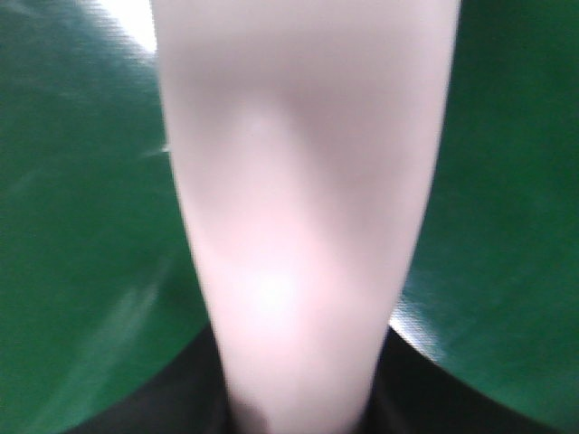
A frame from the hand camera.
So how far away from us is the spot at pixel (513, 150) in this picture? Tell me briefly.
The distance from the camera to the spot at pixel (513, 150) is 13.1 centimeters.

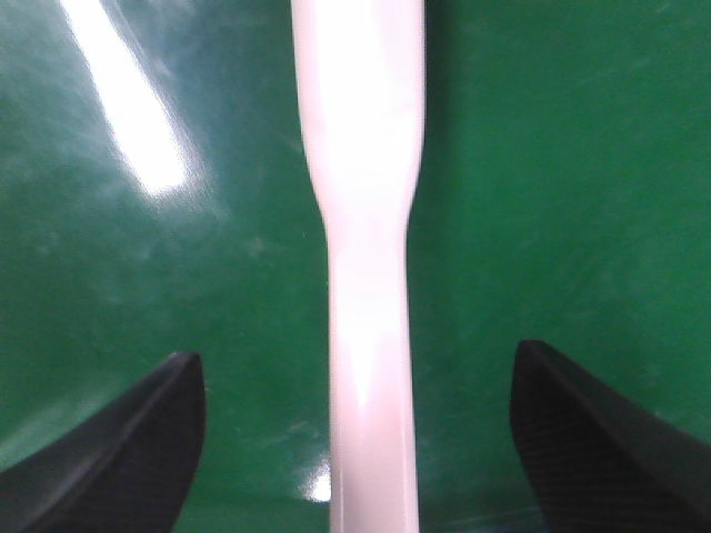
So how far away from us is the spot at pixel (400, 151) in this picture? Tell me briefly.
The distance from the camera to the spot at pixel (400, 151) is 16.1 centimeters.

